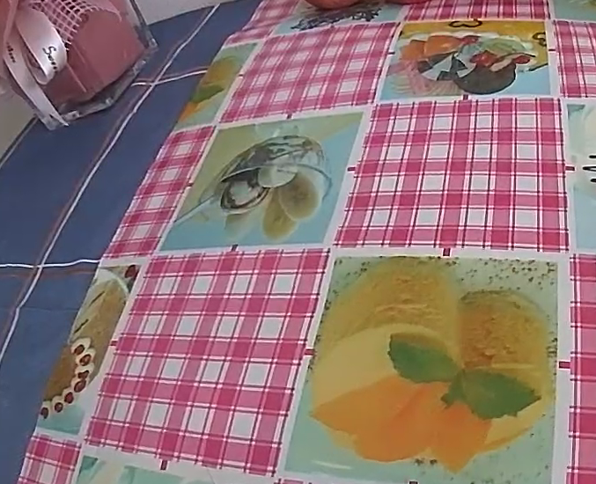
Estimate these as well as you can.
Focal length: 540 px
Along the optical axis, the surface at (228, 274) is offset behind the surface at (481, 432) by 4 inches.
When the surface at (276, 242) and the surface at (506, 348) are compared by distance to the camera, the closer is the surface at (506, 348).
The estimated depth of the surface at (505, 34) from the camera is 14 inches.
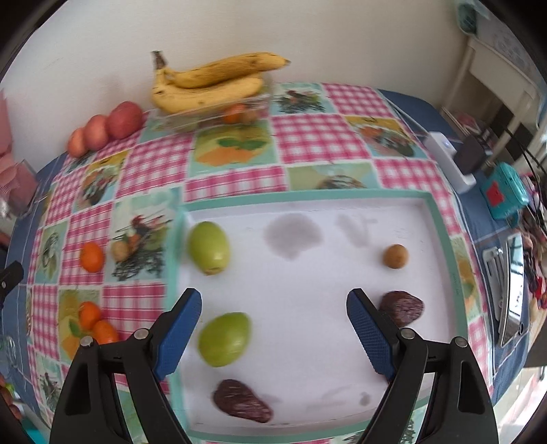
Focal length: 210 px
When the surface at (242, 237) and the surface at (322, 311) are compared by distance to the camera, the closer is the surface at (322, 311).
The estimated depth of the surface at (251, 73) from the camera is 10 inches.
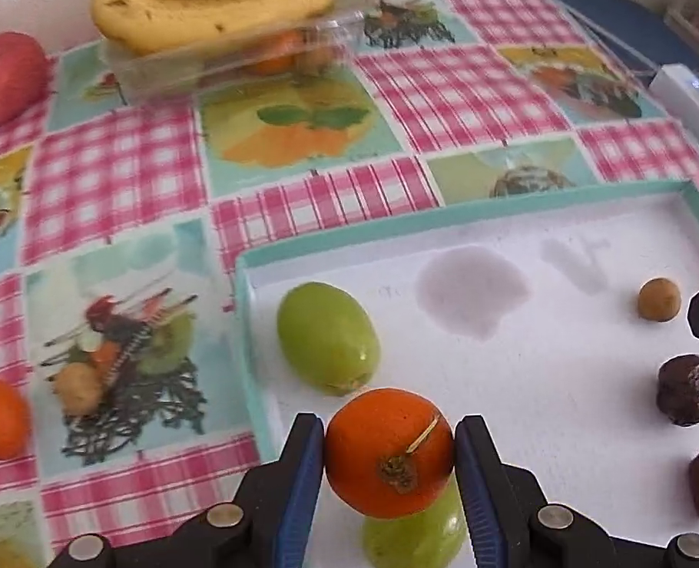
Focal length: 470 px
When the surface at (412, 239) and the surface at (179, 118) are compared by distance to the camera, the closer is the surface at (412, 239).
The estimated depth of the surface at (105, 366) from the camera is 8 inches.
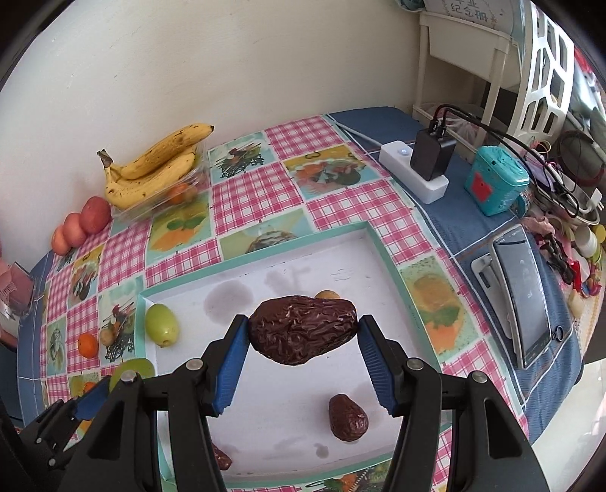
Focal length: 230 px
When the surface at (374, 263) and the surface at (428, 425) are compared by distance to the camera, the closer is the surface at (428, 425).
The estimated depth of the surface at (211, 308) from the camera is 10 inches.
